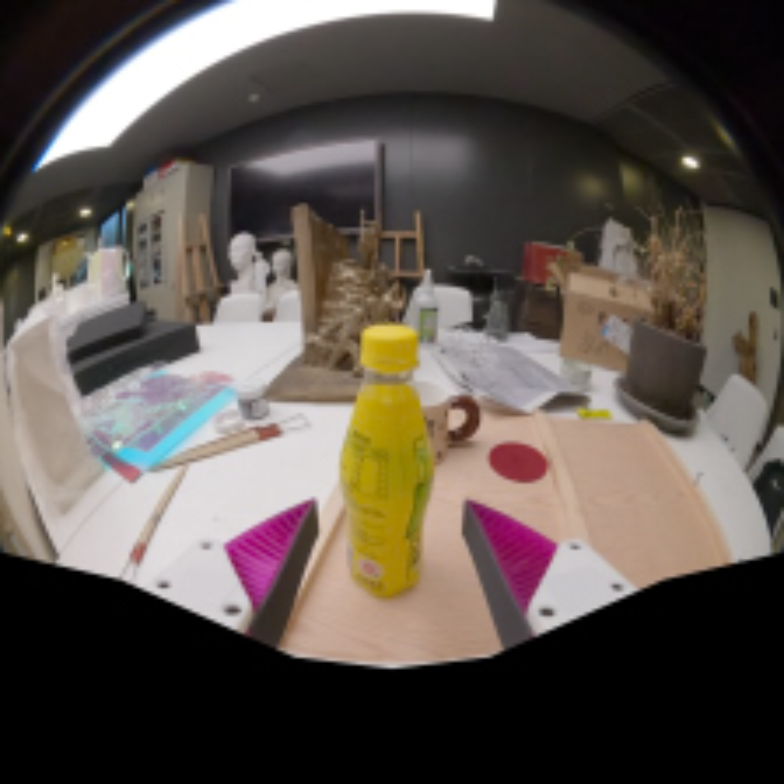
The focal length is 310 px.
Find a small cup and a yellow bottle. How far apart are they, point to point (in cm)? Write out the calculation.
Small cup: at (439, 421), depth ~ 38.4 cm
Yellow bottle: at (386, 460), depth ~ 16.6 cm
Offset in the image plane ~ 6.2 cm
Depth offset = 38.4 - 16.6 = 21.8 cm
Straight-line distance = sqrt(offset in the image plane**2 + depth offset**2) = sqrt(6.2**2 + 21.8**2) = 22.7 cm
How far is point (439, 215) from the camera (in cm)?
217.5
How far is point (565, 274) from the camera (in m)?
0.812
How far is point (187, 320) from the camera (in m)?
2.225
